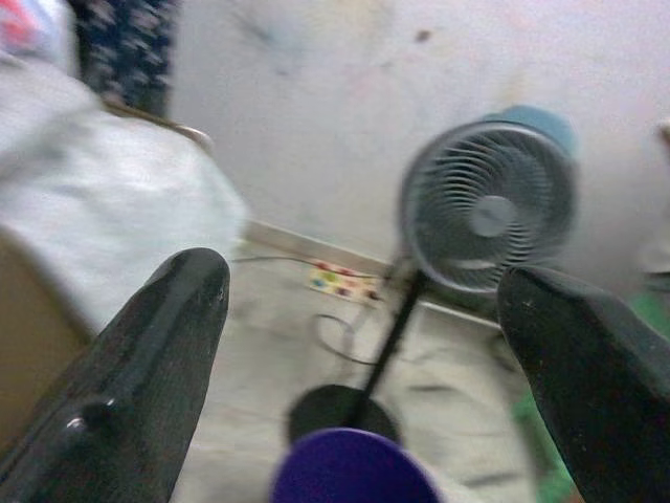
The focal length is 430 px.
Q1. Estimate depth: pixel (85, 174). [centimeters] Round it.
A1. roughly 26 cm

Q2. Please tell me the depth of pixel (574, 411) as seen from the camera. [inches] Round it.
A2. roughly 3 in

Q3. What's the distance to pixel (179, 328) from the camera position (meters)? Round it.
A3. roughly 0.07 m

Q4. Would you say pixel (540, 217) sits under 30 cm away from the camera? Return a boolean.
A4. false

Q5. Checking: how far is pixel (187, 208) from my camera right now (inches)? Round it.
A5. roughly 13 in

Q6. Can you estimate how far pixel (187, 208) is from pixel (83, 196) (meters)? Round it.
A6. roughly 0.08 m

